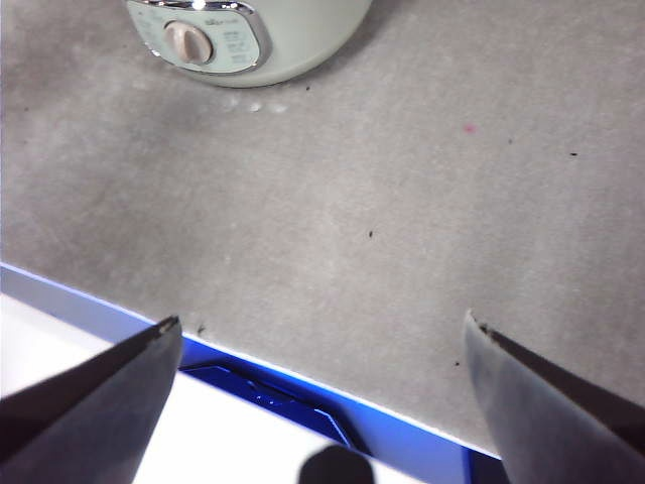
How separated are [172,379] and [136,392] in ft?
0.06

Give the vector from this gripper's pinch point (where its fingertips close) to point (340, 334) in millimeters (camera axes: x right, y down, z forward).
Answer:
(8, 49, 230)

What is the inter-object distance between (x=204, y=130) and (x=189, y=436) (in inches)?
10.92

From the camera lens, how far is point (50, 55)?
49.9cm

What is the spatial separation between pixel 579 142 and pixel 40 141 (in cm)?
51.2

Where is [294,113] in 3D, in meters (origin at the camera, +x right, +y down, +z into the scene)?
(-0.035, -0.123, 0.440)

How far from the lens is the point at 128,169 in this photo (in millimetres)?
438

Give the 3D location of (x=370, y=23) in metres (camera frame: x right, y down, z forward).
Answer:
(0.040, -0.221, 0.465)

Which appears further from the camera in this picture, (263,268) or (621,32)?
(621,32)

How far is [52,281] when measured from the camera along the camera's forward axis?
40.7cm

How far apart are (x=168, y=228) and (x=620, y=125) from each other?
0.41m

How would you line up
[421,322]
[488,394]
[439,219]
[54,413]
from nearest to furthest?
[54,413] < [488,394] < [421,322] < [439,219]

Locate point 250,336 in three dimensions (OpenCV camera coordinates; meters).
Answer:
(-0.065, 0.078, 0.371)

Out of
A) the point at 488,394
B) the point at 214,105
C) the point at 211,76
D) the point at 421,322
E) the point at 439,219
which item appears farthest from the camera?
the point at 214,105

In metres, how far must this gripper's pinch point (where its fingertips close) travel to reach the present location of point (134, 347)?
0.05

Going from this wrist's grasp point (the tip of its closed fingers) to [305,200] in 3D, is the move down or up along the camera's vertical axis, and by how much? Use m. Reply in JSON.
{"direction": "up", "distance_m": 0.062}

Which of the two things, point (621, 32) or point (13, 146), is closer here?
point (621, 32)

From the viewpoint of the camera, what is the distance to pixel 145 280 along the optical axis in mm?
398

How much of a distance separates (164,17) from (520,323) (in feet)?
1.20

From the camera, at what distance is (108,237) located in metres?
0.42

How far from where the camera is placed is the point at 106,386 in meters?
0.09

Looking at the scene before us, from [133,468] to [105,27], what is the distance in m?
0.54

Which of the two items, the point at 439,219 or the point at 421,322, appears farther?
the point at 439,219

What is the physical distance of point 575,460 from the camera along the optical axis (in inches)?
3.33

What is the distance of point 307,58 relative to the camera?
16.20 inches

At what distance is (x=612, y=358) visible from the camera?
334 millimetres

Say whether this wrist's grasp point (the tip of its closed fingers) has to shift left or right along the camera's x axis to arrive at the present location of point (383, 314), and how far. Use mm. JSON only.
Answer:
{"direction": "right", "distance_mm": 43}
